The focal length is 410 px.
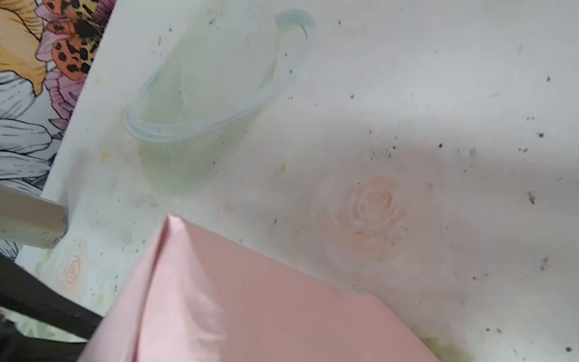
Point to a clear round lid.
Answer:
(213, 93)

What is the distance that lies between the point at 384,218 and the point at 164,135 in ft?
0.919

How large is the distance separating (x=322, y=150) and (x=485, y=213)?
0.124 m

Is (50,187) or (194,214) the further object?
(50,187)

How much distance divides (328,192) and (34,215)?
0.389 m

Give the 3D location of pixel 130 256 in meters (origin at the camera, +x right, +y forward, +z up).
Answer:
(-0.152, 0.410, -0.072)

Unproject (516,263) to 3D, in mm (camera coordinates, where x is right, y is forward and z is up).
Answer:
(108, 181, -37)

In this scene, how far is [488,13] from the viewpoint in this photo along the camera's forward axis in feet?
0.785

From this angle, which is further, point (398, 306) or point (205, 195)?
point (205, 195)

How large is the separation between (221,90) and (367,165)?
192 mm

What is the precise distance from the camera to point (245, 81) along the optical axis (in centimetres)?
38.0

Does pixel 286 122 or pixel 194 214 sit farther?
pixel 194 214

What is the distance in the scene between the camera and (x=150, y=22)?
554 mm

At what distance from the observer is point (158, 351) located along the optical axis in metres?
0.117

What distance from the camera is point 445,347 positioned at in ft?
0.620

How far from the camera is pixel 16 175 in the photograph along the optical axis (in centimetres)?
64.8

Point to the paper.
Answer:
(295,345)

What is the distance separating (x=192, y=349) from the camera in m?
0.108

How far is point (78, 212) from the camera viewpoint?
20.34 inches
